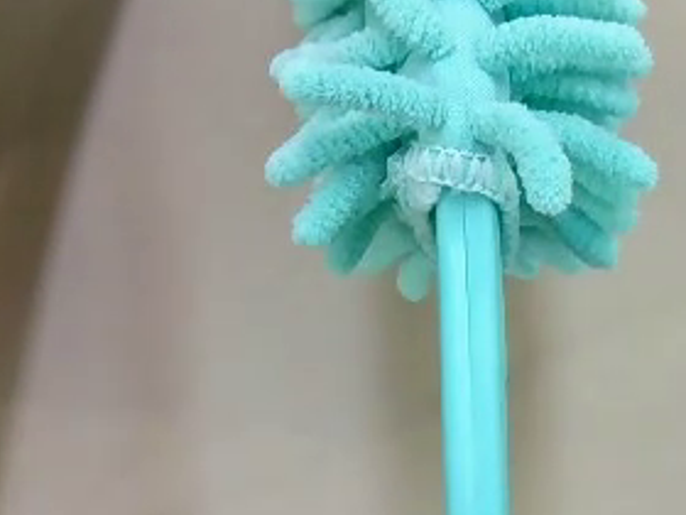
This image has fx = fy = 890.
Please tell me whether the surface at column 126, row 217 or the duster handle at column 476, row 489 is farther from the camera.
Answer: the surface at column 126, row 217
The surface at column 52, row 20 and the surface at column 221, row 197: which one is nearer to the camera?
Answer: the surface at column 221, row 197
The surface at column 91, row 376 closer than 90 cm to the lens? Return a boolean.
Answer: true
Distance from the surface at column 52, row 20 to the duster handle at column 476, row 489, in centimeters?
Answer: 48.4 cm
Quick one: depth of the surface at column 238, row 447, in centimeters?
Answer: 39.7 cm
